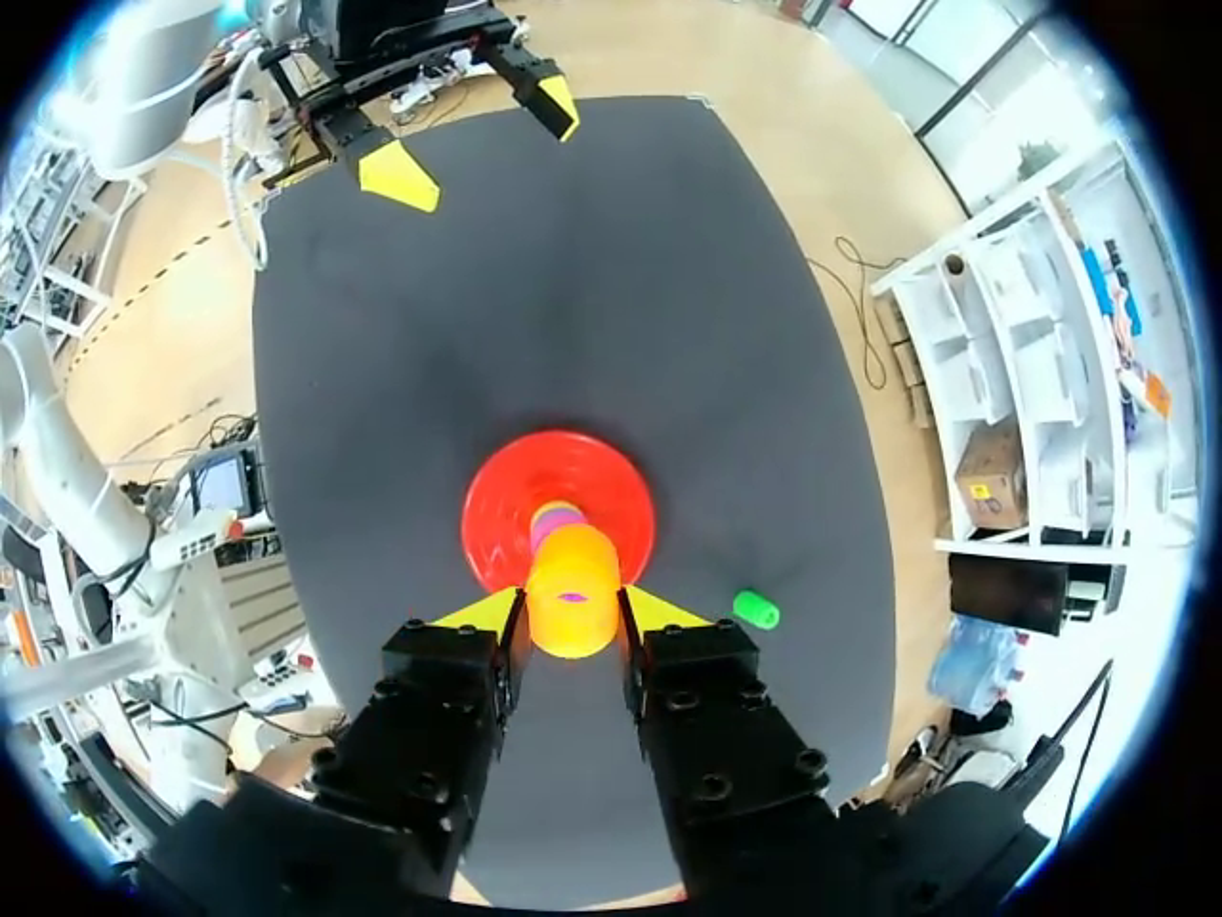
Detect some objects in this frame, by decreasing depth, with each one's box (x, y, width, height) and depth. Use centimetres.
cardboard box: [874, 296, 37, 50], 120.0 cm
cardboard box: [892, 342, 32, 46], 117.2 cm
cardboard box: [909, 384, 25, 46], 115.1 cm
red plate: [462, 430, 193, 162], 34.2 cm
green cylinder: [733, 590, 48, 40], 34.0 cm

